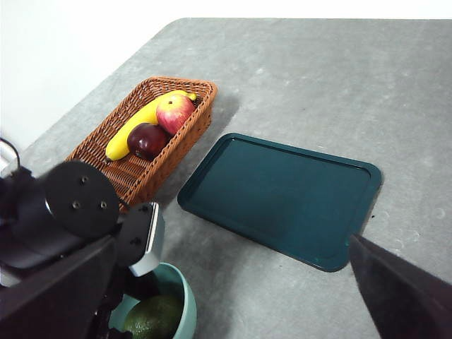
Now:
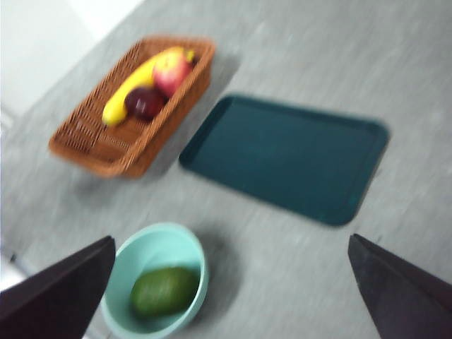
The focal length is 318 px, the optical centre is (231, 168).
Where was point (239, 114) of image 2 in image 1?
[238, 153]
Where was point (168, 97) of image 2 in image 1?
[170, 134]
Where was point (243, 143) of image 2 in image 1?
[241, 182]
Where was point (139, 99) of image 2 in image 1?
[142, 136]
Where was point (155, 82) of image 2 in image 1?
[159, 120]
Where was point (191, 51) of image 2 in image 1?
[195, 91]
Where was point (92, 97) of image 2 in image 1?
[97, 132]
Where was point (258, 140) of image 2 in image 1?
[255, 180]
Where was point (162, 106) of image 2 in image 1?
[164, 143]
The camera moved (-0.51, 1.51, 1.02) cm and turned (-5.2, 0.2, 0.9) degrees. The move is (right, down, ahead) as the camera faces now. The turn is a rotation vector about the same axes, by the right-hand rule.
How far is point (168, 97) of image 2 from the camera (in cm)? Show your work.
In image 1: (170, 134)
Lens distortion: small
With the camera's turn undone = (170, 134) rotated by (5.2, -0.2, -0.9) degrees = (167, 105)
Shift in y = 105 - 97 = 8 px, too small to triangulate
Depth by eye ~ 53.5 cm
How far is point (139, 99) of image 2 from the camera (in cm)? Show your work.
In image 1: (142, 136)
Lens distortion: small
With the camera's turn undone = (142, 136) rotated by (5.2, -0.2, -0.9) degrees = (139, 108)
Shift in y = 108 - 99 = 9 px, too small to triangulate
Depth by eye ~ 50.9 cm
